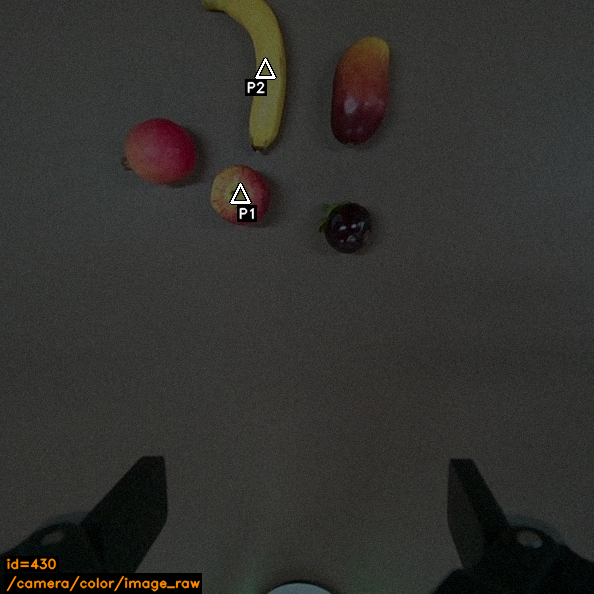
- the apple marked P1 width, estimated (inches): 2.7
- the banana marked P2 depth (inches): 21.8
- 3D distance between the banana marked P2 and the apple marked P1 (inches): 5.8
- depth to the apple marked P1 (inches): 21.8
